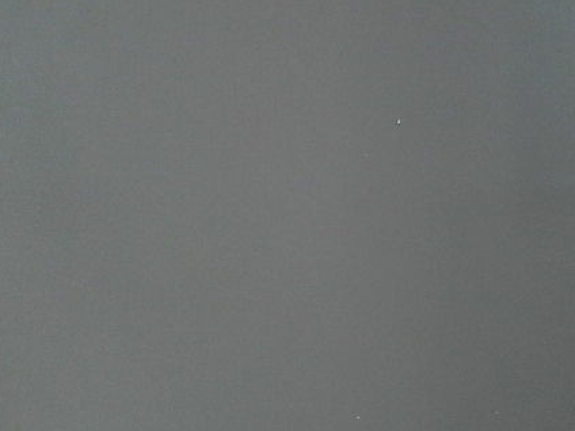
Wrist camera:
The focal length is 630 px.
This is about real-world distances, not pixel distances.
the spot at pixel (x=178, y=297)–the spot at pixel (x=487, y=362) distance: 0.182m.
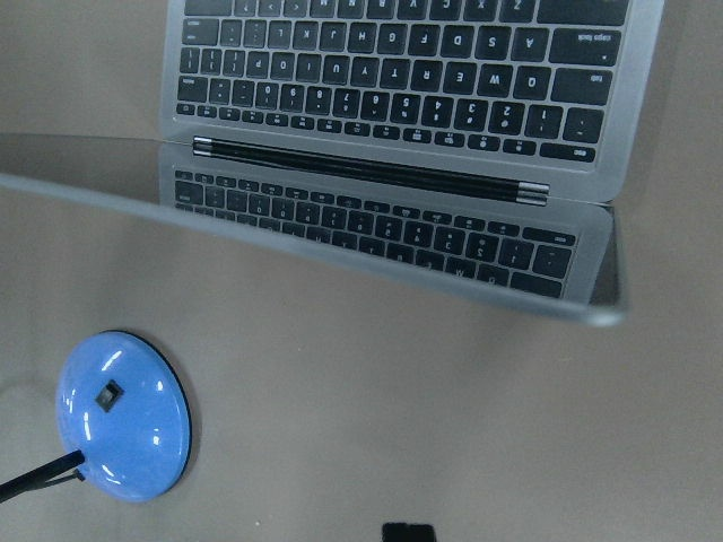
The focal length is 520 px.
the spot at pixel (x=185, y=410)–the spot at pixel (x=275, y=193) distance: 0.264m.
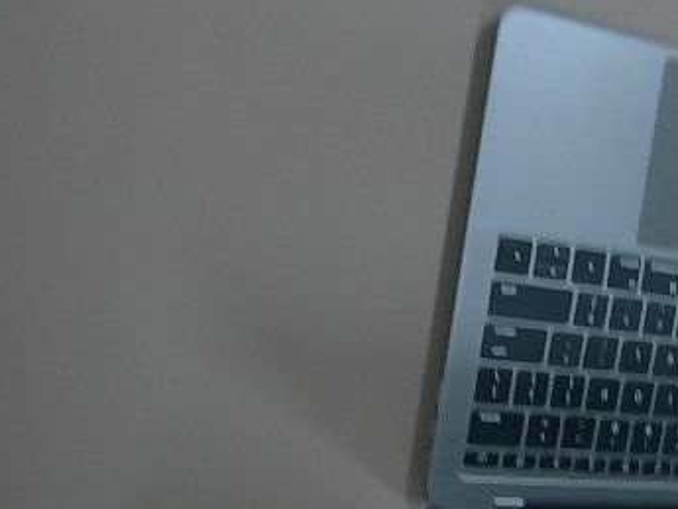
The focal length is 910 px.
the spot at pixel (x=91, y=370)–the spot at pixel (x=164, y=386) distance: 0.027m.
